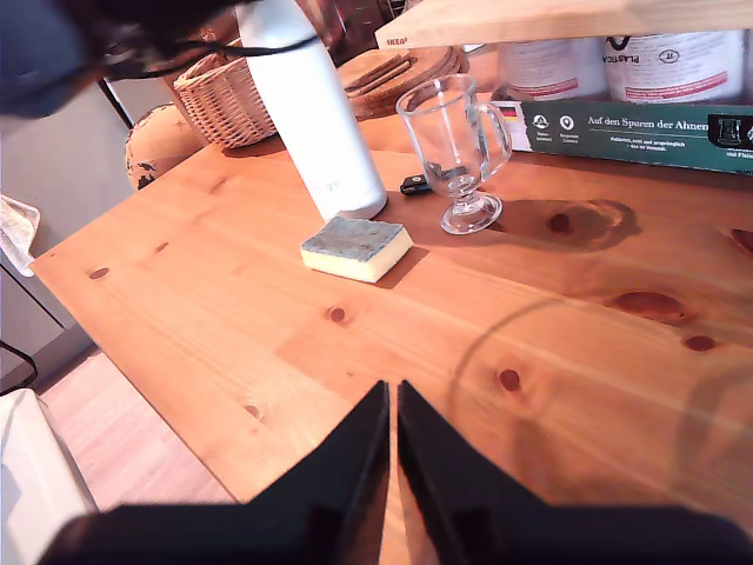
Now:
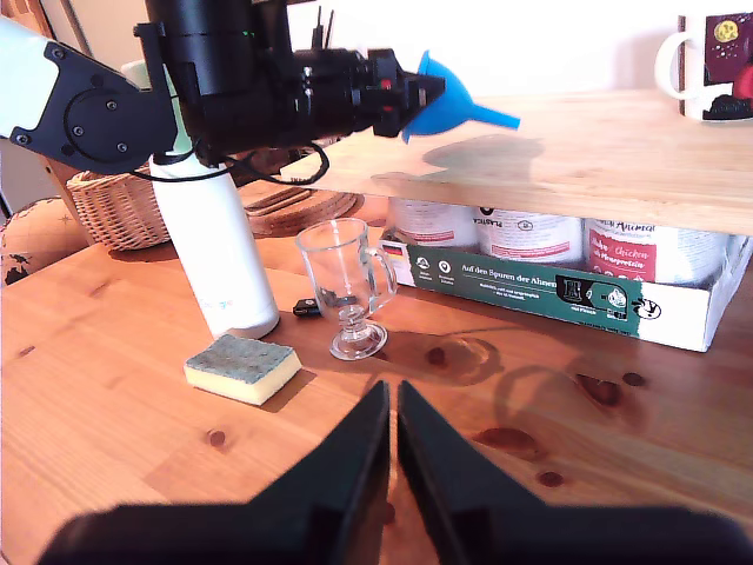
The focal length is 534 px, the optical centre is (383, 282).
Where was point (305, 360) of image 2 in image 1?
[416, 238]
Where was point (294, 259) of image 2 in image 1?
[399, 138]
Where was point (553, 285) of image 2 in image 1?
[704, 128]
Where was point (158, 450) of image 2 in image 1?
[284, 327]
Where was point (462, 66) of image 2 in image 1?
out of view
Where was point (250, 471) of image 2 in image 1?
[370, 343]
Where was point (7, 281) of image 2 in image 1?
[138, 187]
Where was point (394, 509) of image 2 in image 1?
[518, 374]
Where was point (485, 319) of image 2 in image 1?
[617, 179]
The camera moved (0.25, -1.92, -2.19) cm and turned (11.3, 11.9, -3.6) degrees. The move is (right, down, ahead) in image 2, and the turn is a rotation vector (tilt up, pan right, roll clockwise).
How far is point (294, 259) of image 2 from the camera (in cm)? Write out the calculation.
Same point in image 1: (399, 138)
Lens distortion: small
Without the rotation = (399, 138) rotated by (-11.3, -11.9, 3.6) degrees = (294, 243)
Parallax in y = 243 - 259 = -16 px
Pixels from centre = 243 - 282 = -39 px
Depth = (focal length * move down - pixels from centre * move ahead) / parallax = (534 * (-1.92) - (-39) * (-2.19)) / (-16) = (-1025.28 - 85.41) / (-16) = -1110.69 / (-16) = 69.4 cm
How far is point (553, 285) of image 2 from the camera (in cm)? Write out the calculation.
Same point in image 1: (704, 128)
Lens distortion: small
Without the rotation = (704, 128) rotated by (-11.3, -11.9, 3.6) degrees = (565, 261)
Parallax in y = 261 - 285 = -24 px
Pixels from centre = 261 - 282 = -21 px
Depth = (focal length * move down - pixels from centre * move ahead) / parallax = (534 * (-1.92) - (-21) * (-2.19)) / (-24) = (-1025.28 - 45.99) / (-24) = -1071.27 / (-24) = 44.6 cm
